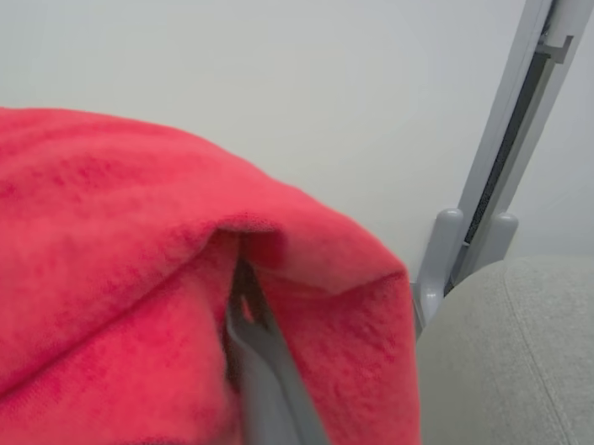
> Find the depth of point [218, 4].
22.4in or so.
> i need the depth for point [470, 329]
Looks like 15.7in.
> What is the depth value of point [490, 192]?
The camera is 27.8in from point [490, 192].
> the depth at point [559, 77]?
The camera is 23.9in from point [559, 77].
